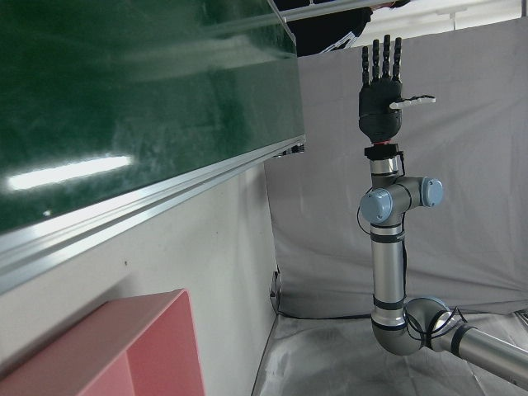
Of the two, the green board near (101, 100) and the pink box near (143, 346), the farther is the pink box.
